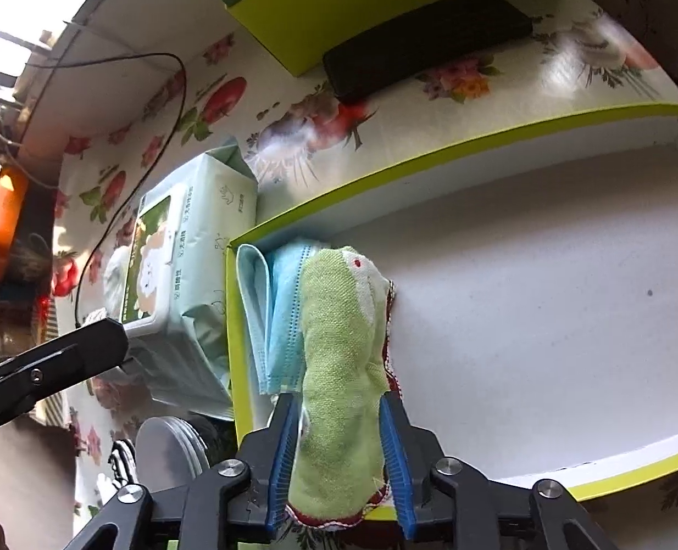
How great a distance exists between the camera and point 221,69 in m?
0.36

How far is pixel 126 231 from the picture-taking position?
362 mm

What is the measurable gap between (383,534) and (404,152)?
22.0 centimetres

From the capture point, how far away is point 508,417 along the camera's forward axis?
12.8 centimetres

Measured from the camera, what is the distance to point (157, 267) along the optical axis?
17.8 centimetres

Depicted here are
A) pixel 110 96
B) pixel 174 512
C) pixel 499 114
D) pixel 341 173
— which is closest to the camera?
pixel 174 512

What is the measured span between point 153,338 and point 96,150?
20.10 inches

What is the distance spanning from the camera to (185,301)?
0.17m

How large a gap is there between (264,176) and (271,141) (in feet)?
0.11

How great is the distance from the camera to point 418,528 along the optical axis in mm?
58

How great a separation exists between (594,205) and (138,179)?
1.587 feet

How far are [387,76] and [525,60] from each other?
99mm

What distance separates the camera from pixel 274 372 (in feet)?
0.53

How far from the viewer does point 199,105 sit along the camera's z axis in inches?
13.90

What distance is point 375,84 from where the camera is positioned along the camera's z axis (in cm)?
21.4

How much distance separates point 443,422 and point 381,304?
64 millimetres

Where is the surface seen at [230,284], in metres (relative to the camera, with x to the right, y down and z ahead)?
(-0.063, 0.004, 0.189)

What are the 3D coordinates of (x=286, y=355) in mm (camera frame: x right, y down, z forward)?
(-26, 40, 163)

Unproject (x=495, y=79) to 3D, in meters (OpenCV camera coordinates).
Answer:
(0.100, -0.130, 0.176)

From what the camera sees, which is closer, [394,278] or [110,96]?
[394,278]

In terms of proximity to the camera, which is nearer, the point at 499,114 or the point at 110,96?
the point at 499,114

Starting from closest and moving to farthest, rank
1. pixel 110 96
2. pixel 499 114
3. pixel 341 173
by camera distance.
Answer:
1. pixel 499 114
2. pixel 341 173
3. pixel 110 96
